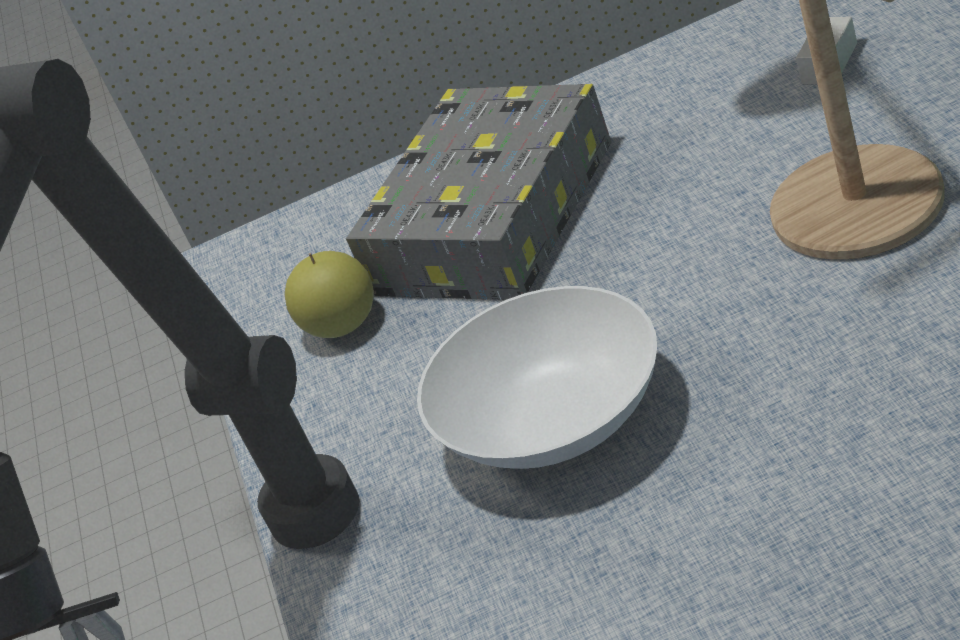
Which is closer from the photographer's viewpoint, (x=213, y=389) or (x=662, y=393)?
(x=213, y=389)

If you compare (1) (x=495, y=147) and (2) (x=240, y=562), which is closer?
(1) (x=495, y=147)

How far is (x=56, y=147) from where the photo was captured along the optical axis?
0.96 metres

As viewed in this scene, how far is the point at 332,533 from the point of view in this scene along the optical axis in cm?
124.4

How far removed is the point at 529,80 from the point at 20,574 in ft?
3.69

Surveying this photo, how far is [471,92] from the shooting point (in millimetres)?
1555

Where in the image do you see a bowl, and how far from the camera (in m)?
(539,377), 1.311 m

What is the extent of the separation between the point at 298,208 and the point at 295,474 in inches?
18.07

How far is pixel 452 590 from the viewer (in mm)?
1173

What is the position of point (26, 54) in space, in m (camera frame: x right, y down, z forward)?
(-1.207, -0.707, 4.476)

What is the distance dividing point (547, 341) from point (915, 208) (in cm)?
30.5

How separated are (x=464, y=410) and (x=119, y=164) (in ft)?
8.89

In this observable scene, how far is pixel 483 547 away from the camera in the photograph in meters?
1.20

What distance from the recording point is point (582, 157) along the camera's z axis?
148.8 centimetres

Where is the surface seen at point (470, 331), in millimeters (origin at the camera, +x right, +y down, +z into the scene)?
(-7, 9, 1315)

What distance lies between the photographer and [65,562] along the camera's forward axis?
9.252ft

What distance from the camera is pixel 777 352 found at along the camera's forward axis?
1255 millimetres

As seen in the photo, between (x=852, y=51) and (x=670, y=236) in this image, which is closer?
(x=670, y=236)
